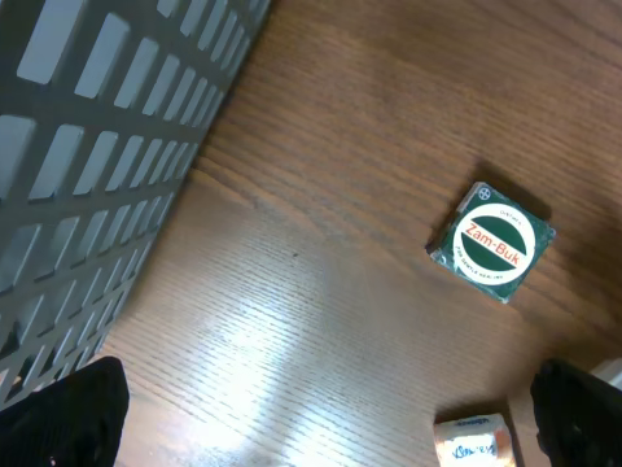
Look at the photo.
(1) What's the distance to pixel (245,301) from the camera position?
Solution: approximately 0.332 meters
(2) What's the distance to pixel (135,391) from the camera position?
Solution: approximately 0.350 meters
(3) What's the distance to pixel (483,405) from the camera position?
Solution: approximately 0.321 meters
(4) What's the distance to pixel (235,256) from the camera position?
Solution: approximately 0.329 meters
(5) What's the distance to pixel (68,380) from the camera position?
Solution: approximately 0.082 meters
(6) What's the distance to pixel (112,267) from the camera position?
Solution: approximately 0.255 meters
